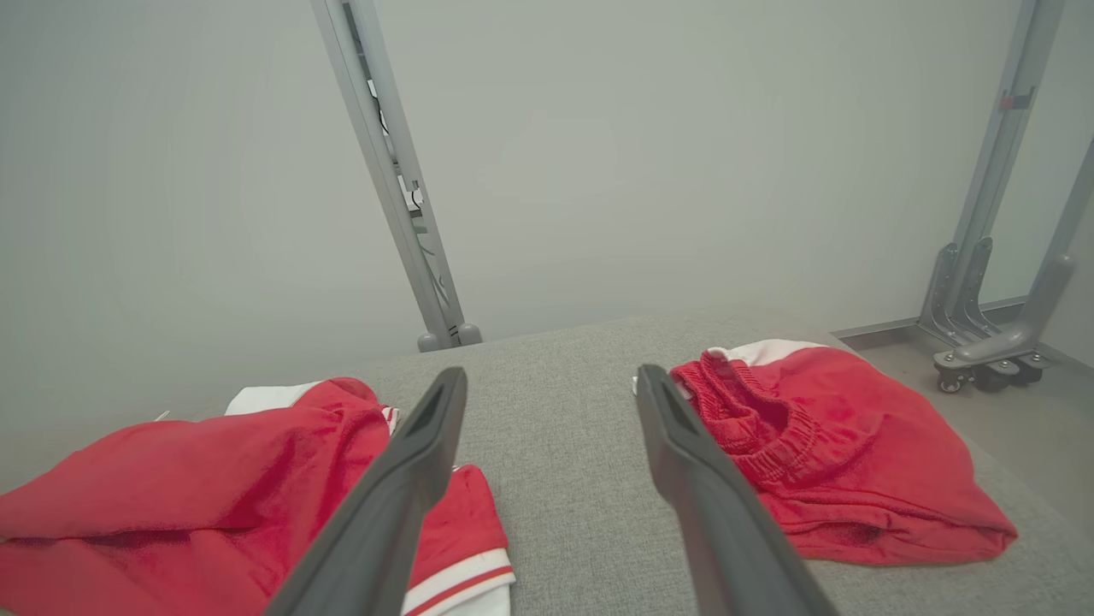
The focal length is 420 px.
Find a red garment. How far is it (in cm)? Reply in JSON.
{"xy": [849, 454], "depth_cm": 21.7}
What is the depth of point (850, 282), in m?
0.81
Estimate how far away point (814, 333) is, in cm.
40.8
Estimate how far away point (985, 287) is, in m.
0.82
